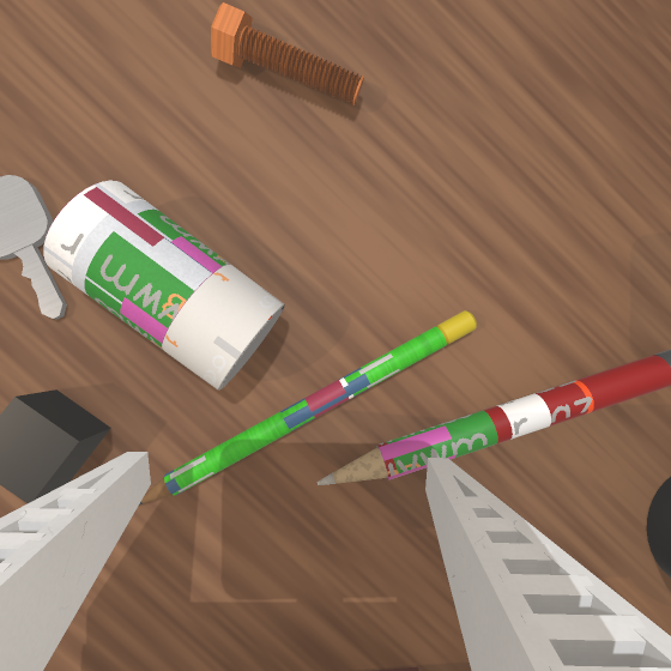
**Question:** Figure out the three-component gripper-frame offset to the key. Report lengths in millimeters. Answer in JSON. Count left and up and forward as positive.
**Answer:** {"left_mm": 90, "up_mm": 52, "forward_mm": 53}

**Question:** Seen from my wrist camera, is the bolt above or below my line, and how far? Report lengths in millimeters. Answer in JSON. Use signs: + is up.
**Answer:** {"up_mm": 110}

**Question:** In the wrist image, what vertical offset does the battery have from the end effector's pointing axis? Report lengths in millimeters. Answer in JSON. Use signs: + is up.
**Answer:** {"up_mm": 42}

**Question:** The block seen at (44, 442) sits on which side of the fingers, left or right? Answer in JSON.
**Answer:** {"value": "left"}

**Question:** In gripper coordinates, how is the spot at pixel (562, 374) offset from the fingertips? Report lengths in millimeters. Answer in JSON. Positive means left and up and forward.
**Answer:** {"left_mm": -94, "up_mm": 3, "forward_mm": 61}

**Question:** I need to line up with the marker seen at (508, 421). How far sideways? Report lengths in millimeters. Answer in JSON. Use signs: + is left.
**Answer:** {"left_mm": -69}

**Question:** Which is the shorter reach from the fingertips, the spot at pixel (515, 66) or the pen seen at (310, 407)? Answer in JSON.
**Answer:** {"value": "pen seen at (310, 407)"}

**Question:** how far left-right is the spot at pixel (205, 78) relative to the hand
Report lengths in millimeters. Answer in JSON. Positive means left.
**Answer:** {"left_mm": 35}

